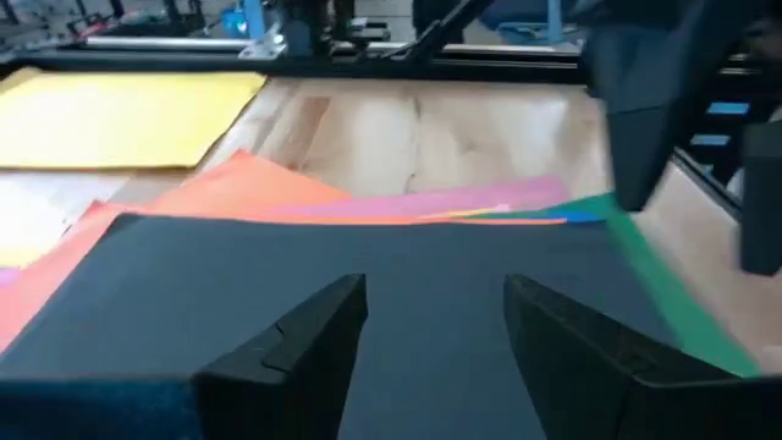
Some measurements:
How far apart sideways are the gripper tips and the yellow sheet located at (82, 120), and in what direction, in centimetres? 31.7 cm to the left.
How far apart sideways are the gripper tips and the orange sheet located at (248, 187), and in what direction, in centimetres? 12.0 cm to the left.
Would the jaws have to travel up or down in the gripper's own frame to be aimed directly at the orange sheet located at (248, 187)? It's down in the gripper's frame.
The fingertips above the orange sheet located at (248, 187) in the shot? No.
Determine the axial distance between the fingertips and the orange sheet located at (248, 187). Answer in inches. Close to 7.5 in.
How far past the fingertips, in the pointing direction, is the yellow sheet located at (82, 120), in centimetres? 29.7 cm from the fingertips.
